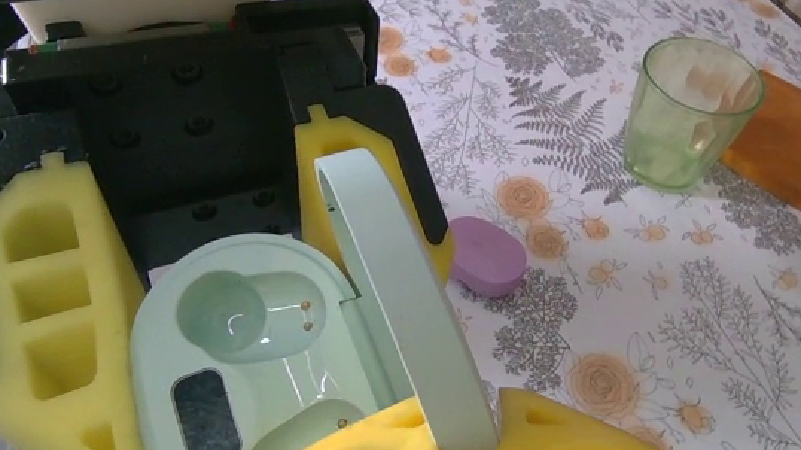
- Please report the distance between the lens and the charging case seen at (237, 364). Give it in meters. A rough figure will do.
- About 0.10 m
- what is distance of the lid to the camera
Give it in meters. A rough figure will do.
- About 0.07 m
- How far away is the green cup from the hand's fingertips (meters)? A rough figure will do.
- About 0.33 m
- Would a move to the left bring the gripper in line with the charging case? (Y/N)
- Y
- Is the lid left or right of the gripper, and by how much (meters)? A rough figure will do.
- Left by 0.01 m
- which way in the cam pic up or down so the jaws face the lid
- Up
